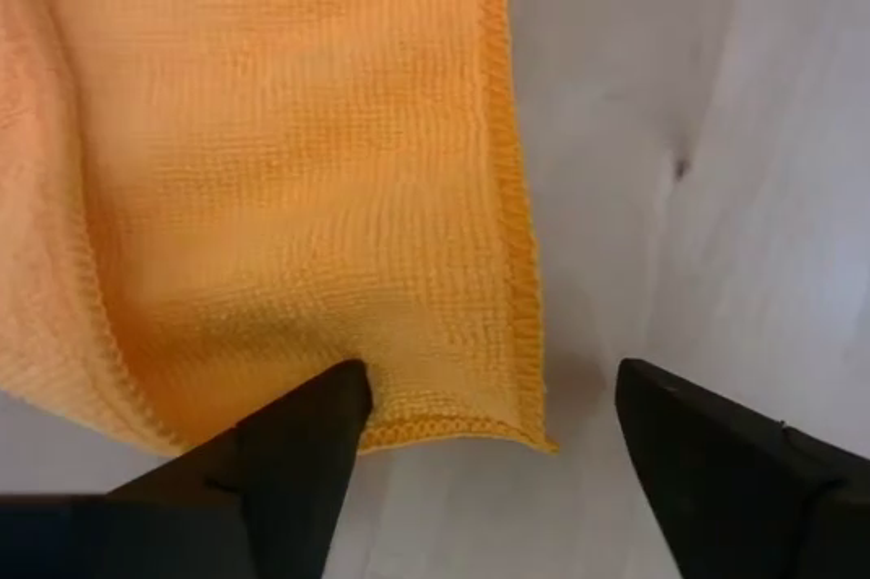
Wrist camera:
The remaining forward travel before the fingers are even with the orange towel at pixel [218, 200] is 0.5 in.
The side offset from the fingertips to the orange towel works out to 2.2 in left.
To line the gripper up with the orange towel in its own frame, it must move 1.5 in up.
